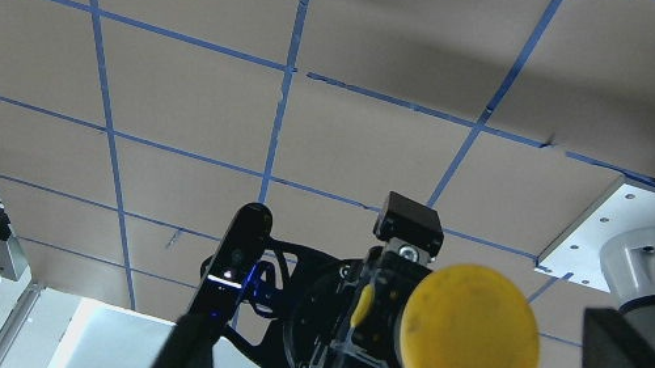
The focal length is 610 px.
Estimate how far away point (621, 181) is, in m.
0.759
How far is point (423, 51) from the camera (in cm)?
67.2
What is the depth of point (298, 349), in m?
0.314
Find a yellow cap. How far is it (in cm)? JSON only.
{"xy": [469, 331], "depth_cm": 16.4}
